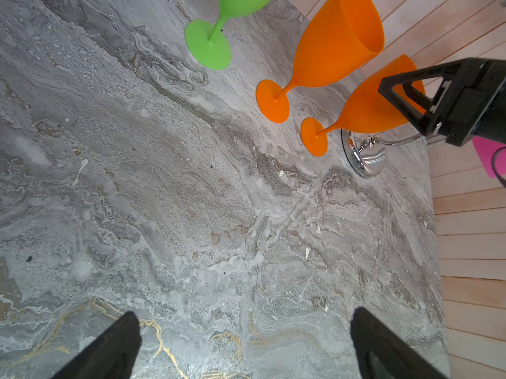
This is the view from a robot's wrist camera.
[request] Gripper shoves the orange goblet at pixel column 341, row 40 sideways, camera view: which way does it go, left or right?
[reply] right
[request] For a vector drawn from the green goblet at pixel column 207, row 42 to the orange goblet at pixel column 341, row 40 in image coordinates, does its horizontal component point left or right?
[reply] right
